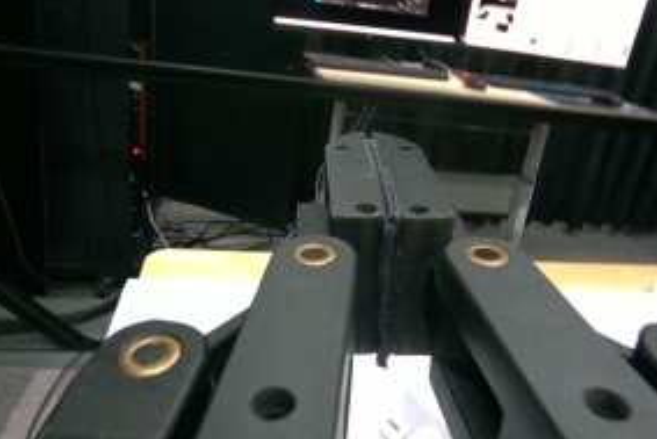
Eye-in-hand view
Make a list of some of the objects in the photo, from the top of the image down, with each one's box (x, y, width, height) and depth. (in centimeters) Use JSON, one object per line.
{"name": "black keyboard", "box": [304, 53, 146, 28], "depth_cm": 147.8}
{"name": "black keyboard", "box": [485, 74, 137, 33], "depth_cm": 158.7}

